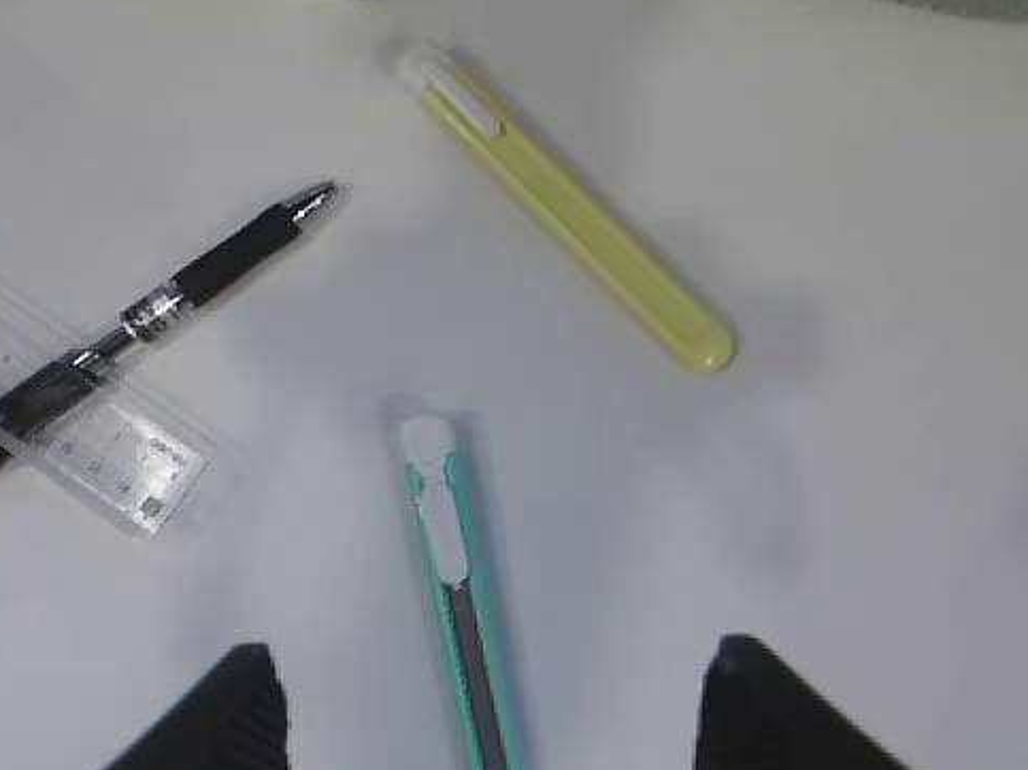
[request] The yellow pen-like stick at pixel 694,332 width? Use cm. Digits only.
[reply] 1.6
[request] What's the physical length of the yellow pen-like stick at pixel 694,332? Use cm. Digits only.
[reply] 12.9
